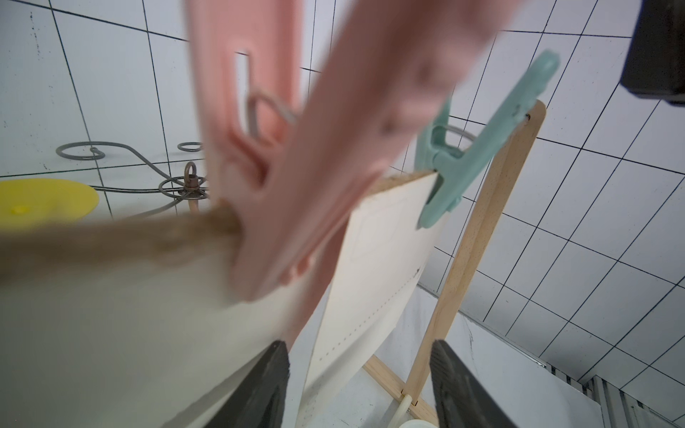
- How far off is the post at column 482, row 240 from the hand's fingertips?
- 8.8 inches.
